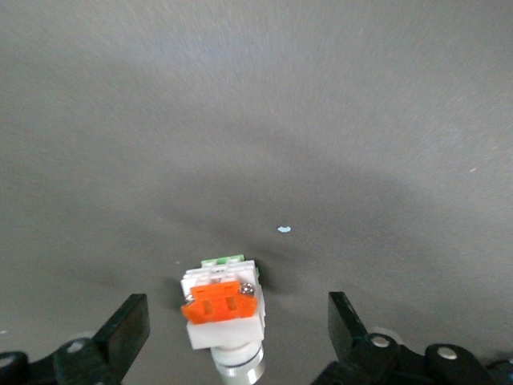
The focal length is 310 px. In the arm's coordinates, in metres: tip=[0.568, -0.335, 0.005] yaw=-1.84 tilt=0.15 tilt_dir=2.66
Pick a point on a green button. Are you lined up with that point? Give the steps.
Green button: at (223, 310)
Going straight down, the gripper lands at: (239, 313)
Gap right in the image ≈ -0.006 m
Gap up in the image ≈ 0.012 m
Image right, in the arm's axes = (cos(yaw), sin(yaw)) = (cos(-1.84), sin(-1.84)) = (-0.266, -0.964)
Image up, in the arm's axes = (-sin(yaw), cos(yaw)) = (0.964, -0.266)
Move = gap right · image right + gap up · image up = -0.006 · (-0.266, -0.964) + 0.012 · (0.964, -0.266) = (0.013, 0.003) m
Goal = tip + move = (0.568, -0.335) + (0.013, 0.003) = (0.581, -0.332) m
Distance to move = √(0.013² + 0.003²) = 0.013 m
Lined up (within 0.02 m)? 0.013 < 0.02, so yes
